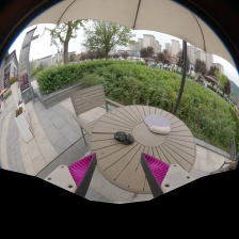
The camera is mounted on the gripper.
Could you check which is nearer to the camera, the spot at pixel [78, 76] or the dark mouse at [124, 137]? the dark mouse at [124, 137]
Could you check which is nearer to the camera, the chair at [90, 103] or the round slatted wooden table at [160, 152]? the round slatted wooden table
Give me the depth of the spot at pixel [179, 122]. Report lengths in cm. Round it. about 74cm
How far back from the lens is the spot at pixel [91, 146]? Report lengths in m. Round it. about 0.53m
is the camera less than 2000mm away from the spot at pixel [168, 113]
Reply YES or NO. YES
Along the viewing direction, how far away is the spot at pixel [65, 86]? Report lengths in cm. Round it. about 287cm
